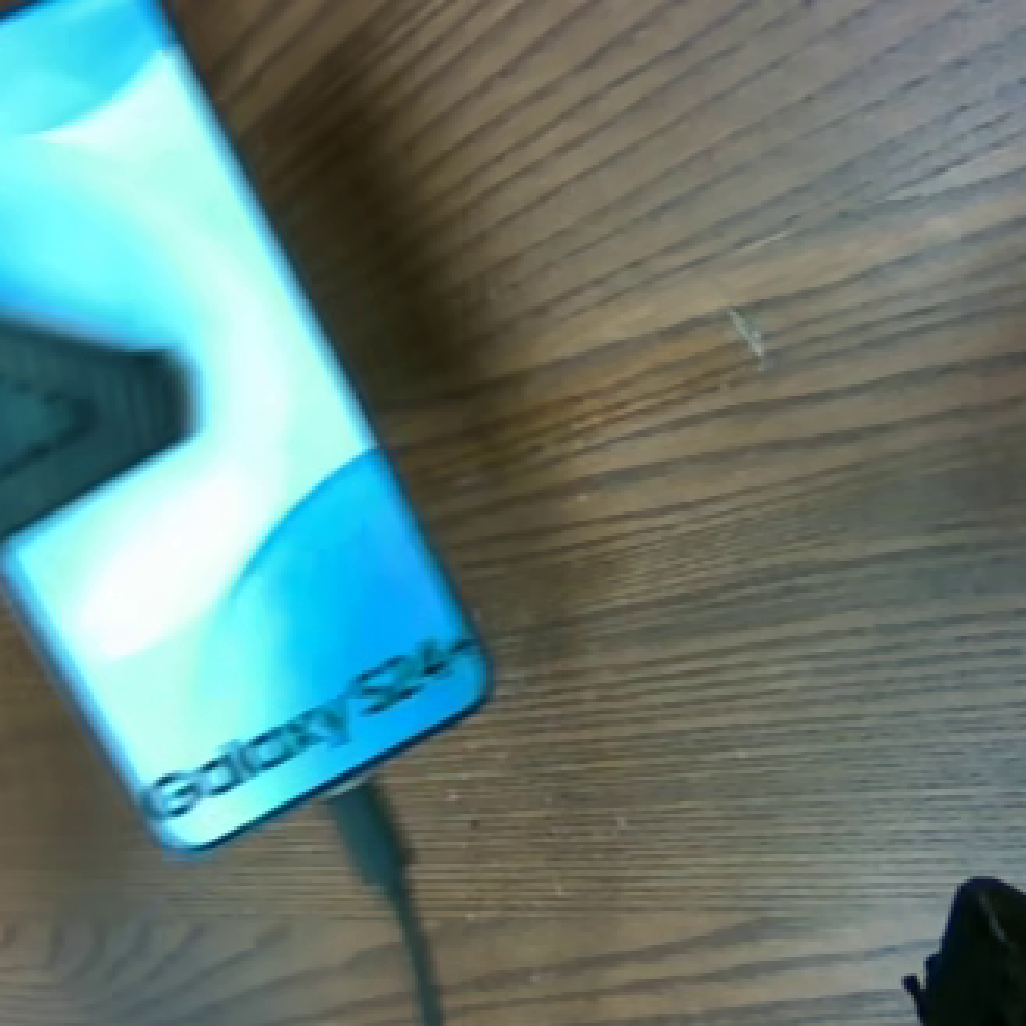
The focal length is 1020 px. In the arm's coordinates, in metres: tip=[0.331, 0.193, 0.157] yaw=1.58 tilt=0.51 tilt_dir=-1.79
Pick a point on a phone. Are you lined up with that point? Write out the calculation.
Phone: at (166, 503)
Spot straight below the gripper: (803, 510)
Gap right in the picture ~ -0.101 m
Gap up in the picture ~ 0.011 m
Picture right, in the arm's axes = (cos(yaw), sin(yaw)) = (cos(1.58), sin(1.58)) = (-0.009, 1.000)
Picture up, in the arm's axes = (-sin(yaw), cos(yaw)) = (-1.000, -0.009)
Move = gap right * picture right + gap up * picture up = -0.101 * (-0.009, 1.000) + 0.011 * (-1.000, -0.009) = (-0.010, -0.101) m
Target = tip + move = (0.331, 0.193) + (-0.010, -0.101) = (0.321, 0.092) m
Length of the move = sqrt((-0.010)**2 + (-0.101)**2) = 0.101 m
Lined up (within 0.02 m)? 0.101 >= 0.02, so no
